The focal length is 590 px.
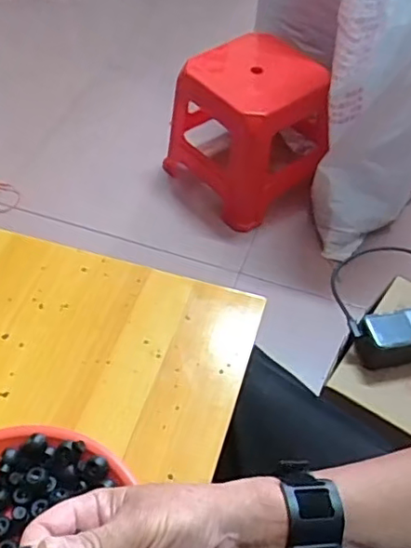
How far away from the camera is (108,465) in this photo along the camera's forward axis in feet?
1.46

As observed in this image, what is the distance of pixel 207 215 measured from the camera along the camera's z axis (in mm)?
1266

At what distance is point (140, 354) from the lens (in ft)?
1.78

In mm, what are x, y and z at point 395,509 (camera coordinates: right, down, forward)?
(124, 153, 374)

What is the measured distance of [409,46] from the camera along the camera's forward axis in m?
1.07

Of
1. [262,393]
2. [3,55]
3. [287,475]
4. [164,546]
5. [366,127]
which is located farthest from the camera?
[3,55]

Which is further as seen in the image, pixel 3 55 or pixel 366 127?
pixel 3 55

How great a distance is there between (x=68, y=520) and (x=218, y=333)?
0.851 feet

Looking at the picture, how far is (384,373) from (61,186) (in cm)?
88.8

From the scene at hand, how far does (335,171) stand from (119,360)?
78.3 centimetres

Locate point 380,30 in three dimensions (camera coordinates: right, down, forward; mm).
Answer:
(293, -405, 1023)

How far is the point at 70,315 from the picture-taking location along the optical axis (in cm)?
56.7

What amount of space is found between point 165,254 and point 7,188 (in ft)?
1.30

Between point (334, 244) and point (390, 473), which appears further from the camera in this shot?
point (334, 244)

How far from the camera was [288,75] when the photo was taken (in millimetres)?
1188

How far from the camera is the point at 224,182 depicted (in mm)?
1236

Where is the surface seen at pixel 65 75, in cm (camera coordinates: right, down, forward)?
(-36.7, -51.5, 158.9)

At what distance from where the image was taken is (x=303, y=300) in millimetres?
1174

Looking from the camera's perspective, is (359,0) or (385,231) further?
(385,231)

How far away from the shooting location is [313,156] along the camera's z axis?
4.163ft

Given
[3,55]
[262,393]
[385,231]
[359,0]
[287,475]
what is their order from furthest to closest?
[3,55]
[385,231]
[359,0]
[262,393]
[287,475]

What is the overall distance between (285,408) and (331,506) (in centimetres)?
17.1

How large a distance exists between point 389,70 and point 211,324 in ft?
2.45
